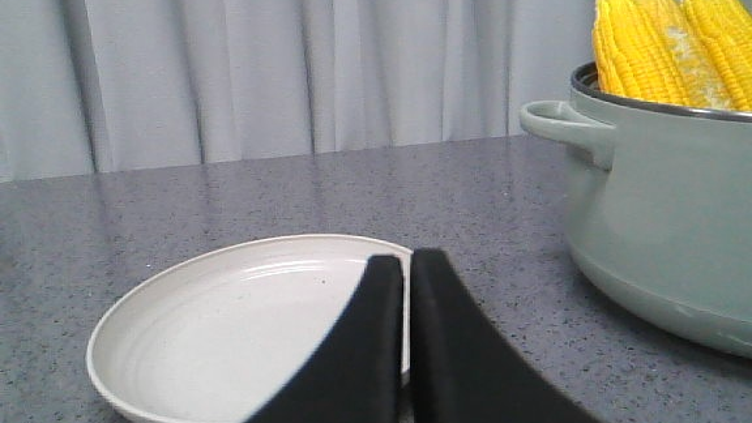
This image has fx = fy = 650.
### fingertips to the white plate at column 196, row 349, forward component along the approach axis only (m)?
0.198 meters or so.

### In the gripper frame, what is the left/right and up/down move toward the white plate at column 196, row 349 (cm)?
Shift 11.3 centimeters left and 17.6 centimeters down.

